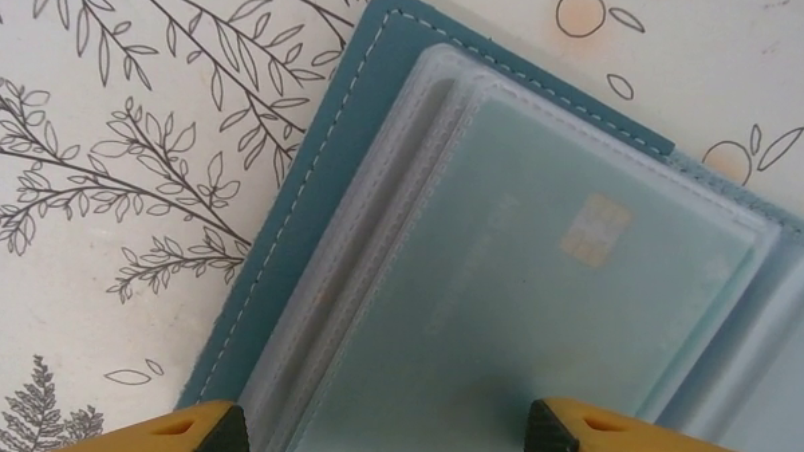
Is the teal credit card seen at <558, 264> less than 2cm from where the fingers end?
No
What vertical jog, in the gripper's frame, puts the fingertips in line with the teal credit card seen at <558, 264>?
2.4cm up
